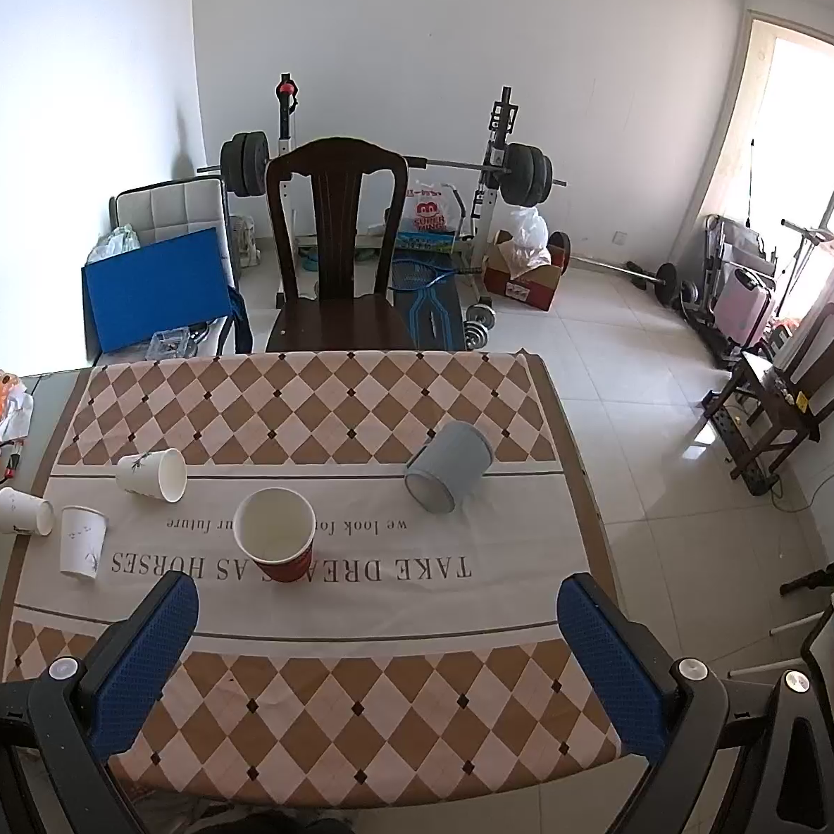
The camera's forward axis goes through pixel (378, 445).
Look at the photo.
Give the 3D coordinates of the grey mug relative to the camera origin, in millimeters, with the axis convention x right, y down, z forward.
(89, 29, 522)

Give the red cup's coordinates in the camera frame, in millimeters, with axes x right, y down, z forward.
(-114, 96, 482)

